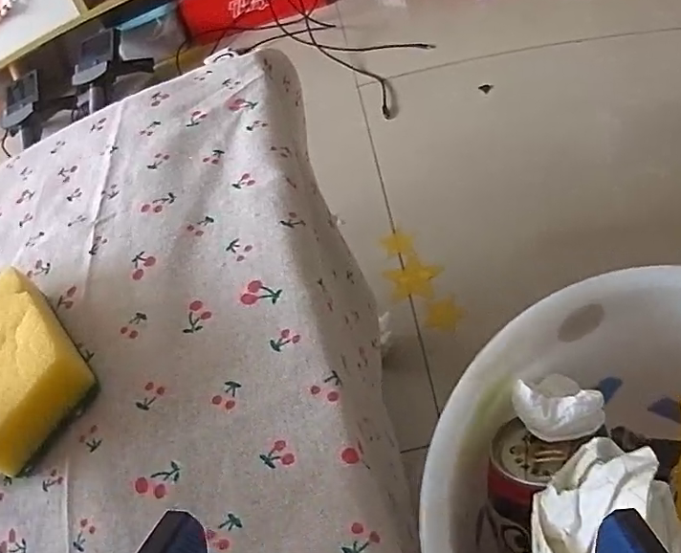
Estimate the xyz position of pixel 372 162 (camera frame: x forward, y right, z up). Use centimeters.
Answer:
(76.4, 4.0, 15.0)

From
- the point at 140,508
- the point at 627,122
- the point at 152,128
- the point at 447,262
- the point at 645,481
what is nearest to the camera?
the point at 645,481

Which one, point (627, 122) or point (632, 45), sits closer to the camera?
point (627, 122)

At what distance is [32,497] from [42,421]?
3.4 centimetres

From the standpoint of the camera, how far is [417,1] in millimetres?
1036

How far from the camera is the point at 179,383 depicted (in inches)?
8.91

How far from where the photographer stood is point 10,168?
0.385 meters

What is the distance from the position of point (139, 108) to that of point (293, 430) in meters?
0.262

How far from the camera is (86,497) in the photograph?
0.203 m

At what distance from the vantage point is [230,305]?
0.812ft

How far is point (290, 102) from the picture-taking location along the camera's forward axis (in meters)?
0.368

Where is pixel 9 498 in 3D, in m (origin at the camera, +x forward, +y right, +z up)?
(0.214, -0.147, -0.090)

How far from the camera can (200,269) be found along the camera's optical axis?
0.266 meters

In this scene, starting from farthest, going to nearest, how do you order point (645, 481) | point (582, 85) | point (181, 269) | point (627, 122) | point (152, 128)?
point (582, 85) > point (627, 122) > point (152, 128) > point (181, 269) > point (645, 481)

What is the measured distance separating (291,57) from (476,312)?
640 mm

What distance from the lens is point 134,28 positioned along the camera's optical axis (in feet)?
3.468

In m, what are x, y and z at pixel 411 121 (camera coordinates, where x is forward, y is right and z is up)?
(0.800, 0.095, 0.218)

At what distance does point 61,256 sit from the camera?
0.296 meters

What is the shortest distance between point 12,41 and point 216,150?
982 millimetres

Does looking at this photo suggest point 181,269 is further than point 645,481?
Yes

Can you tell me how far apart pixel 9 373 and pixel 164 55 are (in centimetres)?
105.1

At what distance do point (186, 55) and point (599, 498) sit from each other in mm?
1165

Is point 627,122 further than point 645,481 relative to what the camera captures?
Yes
